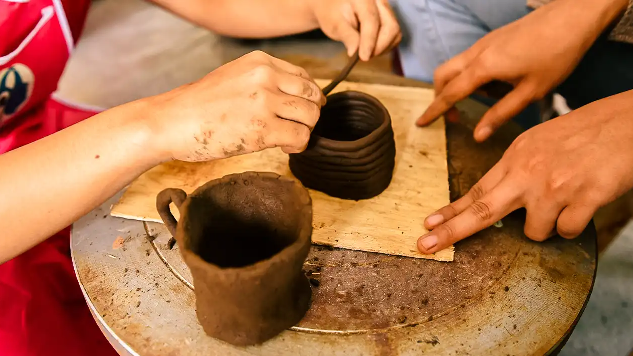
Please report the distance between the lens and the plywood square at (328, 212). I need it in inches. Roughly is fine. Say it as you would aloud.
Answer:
Seventeen inches.
